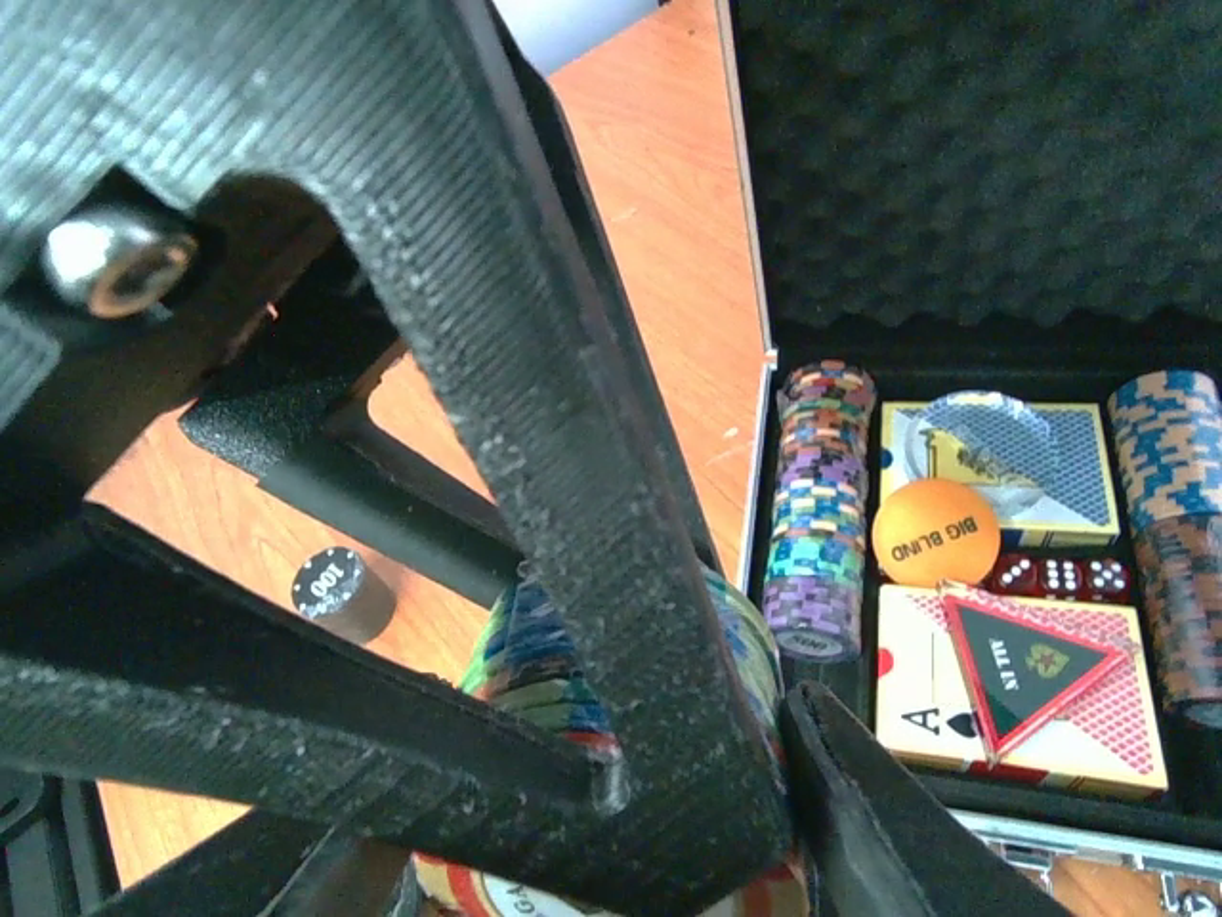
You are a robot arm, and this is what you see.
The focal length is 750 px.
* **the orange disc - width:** 1.9 inches.
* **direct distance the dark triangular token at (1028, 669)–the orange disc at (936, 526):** 2.5 inches.
